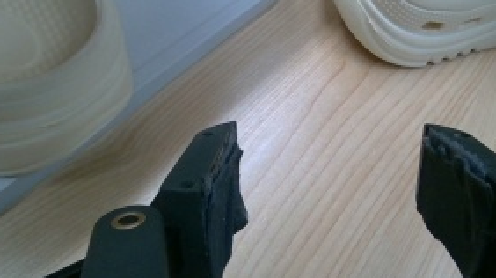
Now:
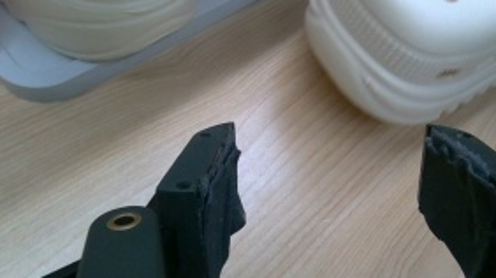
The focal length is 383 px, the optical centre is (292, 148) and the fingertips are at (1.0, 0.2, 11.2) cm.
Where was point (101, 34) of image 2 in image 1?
[12, 151]
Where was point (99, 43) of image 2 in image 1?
[12, 160]
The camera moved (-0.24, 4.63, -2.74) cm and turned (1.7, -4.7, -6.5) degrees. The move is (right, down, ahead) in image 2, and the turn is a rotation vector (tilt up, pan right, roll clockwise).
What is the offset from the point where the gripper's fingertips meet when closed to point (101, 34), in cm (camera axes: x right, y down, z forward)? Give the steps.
Match in image 1: (12, 151)
Lens distortion: small
Corrected for the turn = (12, 151) rotated by (-1.7, 4.7, 6.5) degrees = (58, 134)
Parallax in y = 134 - 34 = 100 px
Pixels from centre = 134 - 148 = -14 px
Depth = (focal length · move down - pixels from centre · move ahead) / parallax = (383 · 4.63 - (-14) · (-2.74)) / 100 = (1773.29 - 38.36) / 100 = 1734.93 / 100 = 17.3 cm
Right of the camera = (x - centre x) · depth / focal length = (101 - 292) · 17.3 / 383 = -8.6 cm
Down from the camera = (y - centre y) · depth / focal length = (34 - 148) · 17.3 / 383 = -5.1 cm
From the fingertips = (right, down, depth) - fingertips = (-8.6, -5.1, 17.3) - (1.0, 0.2, 11.2) = (-9.6, -5.3, 6.1) cm
Between the fingers? no
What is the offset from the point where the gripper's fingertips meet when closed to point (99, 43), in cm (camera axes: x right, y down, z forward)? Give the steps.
Match in image 1: (12, 160)
Lens distortion: small
Corrected for the turn = (12, 160) rotated by (-1.7, 4.7, 6.5) degrees = (57, 142)
Parallax in y = 142 - 43 = 99 px
Pixels from centre = 142 - 148 = -6 px
Depth = (focal length · move down - pixels from centre · move ahead) / parallax = (383 · 4.63 - (-6) · (-2.74)) / 99 = (1773.29 - 16.44) / 99 = 1756.85 / 99 = 17.7 cm
Right of the camera = (x - centre x) · depth / focal length = (99 - 292) · 17.7 / 383 = -8.9 cm
Down from the camera = (y - centre y) · depth / focal length = (43 - 148) · 17.7 / 383 = -4.9 cm
From the fingertips = (right, down, depth) - fingertips = (-8.9, -4.9, 17.7) - (1.0, 0.2, 11.2) = (-9.9, -5.1, 6.5) cm
Between the fingers? no
